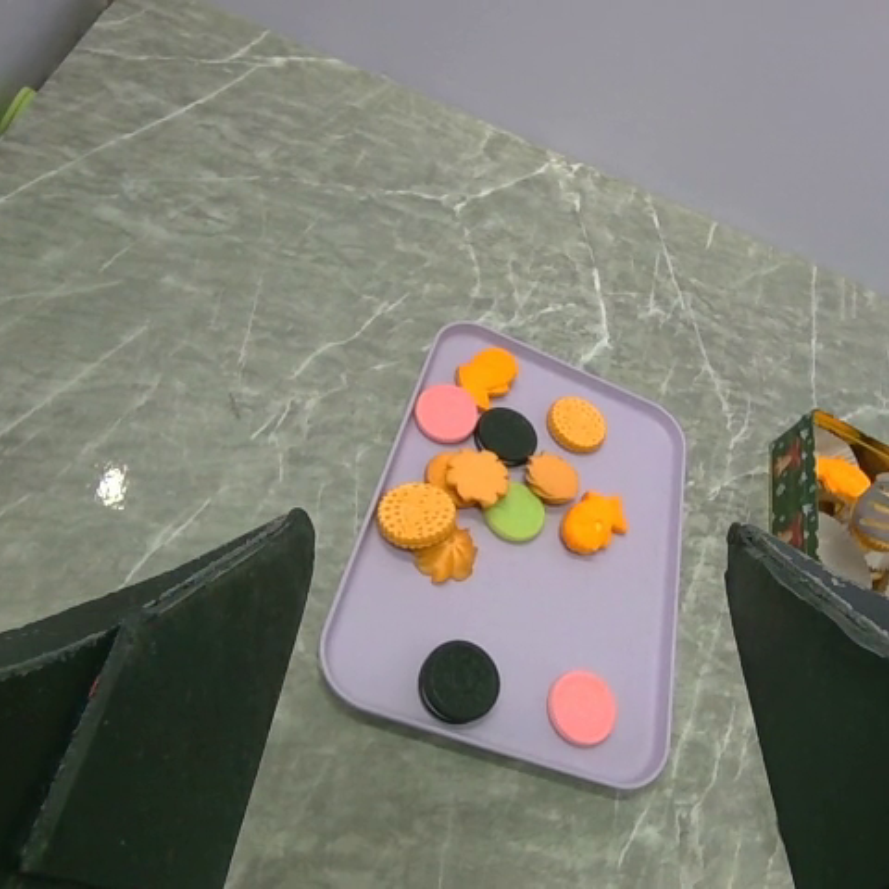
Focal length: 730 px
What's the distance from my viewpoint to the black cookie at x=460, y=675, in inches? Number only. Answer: 16.1
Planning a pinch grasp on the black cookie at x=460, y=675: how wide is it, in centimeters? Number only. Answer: 4.6
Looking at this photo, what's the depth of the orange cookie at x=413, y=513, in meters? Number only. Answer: 0.446
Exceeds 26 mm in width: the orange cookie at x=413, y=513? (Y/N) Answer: Y
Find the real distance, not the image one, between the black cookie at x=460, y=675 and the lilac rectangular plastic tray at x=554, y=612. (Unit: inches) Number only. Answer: 3.4
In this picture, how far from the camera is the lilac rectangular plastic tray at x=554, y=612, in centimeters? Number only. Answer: 47.3
